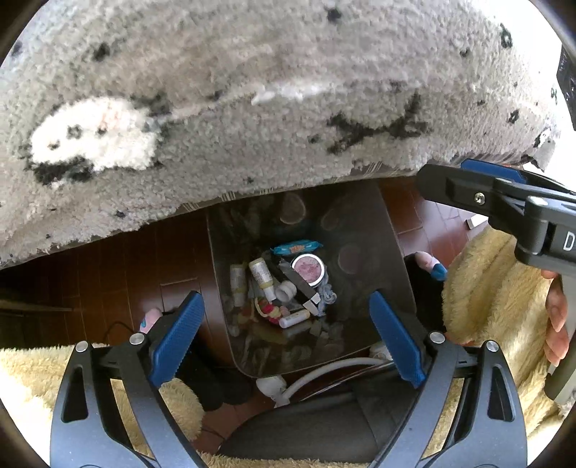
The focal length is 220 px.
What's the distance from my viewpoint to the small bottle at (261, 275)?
15.6 inches

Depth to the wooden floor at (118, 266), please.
15.7 inches

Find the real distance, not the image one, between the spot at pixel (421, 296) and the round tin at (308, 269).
9.2 inches

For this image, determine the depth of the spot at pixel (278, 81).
3.5 inches

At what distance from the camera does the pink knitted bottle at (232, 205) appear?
No pink knitted bottle visible

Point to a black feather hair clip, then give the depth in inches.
Not in view

